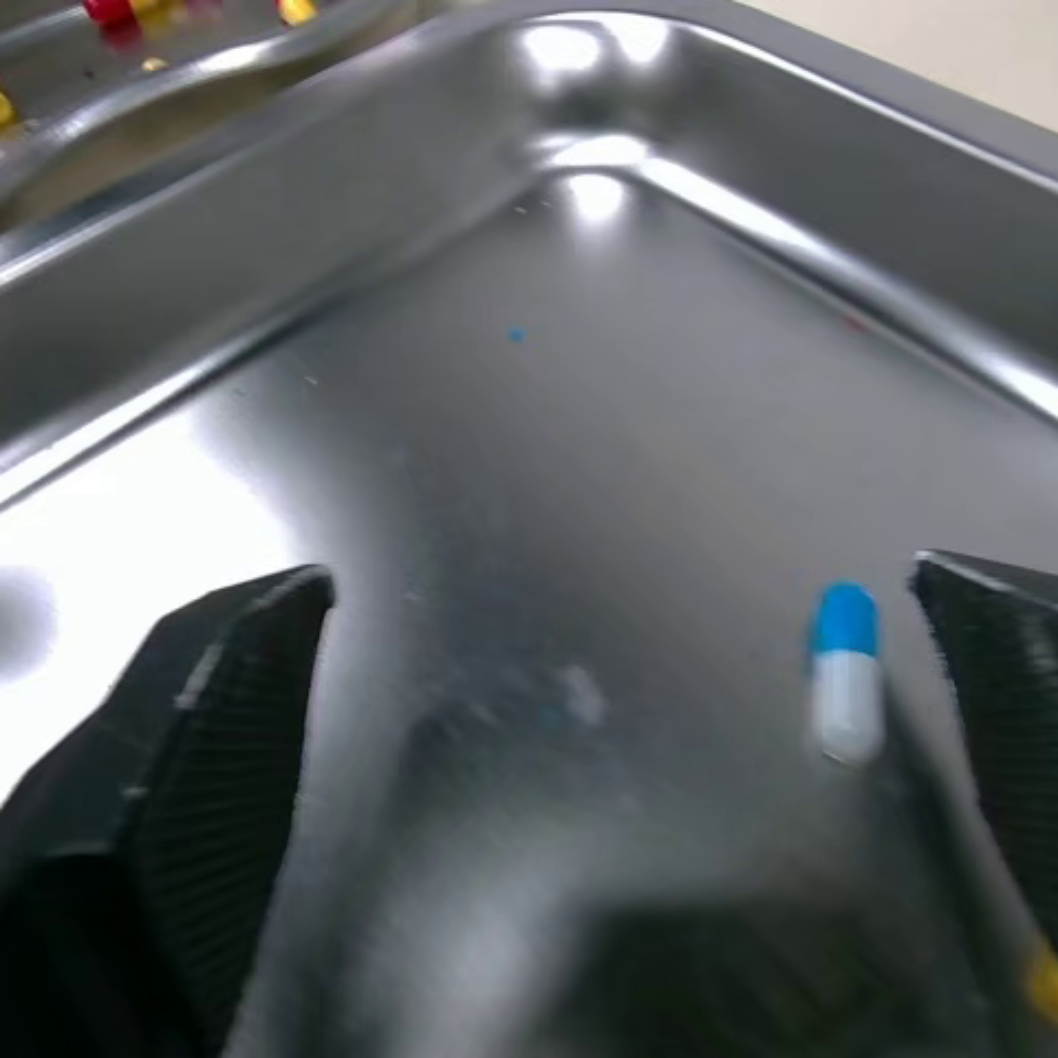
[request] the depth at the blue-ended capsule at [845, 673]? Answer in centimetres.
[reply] 10.6 centimetres.
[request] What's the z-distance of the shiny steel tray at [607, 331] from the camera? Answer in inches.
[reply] 5.9 inches.
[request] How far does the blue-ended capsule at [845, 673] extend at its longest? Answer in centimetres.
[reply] 2.4 centimetres.
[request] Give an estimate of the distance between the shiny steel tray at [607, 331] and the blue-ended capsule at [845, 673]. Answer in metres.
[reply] 0.073 metres.
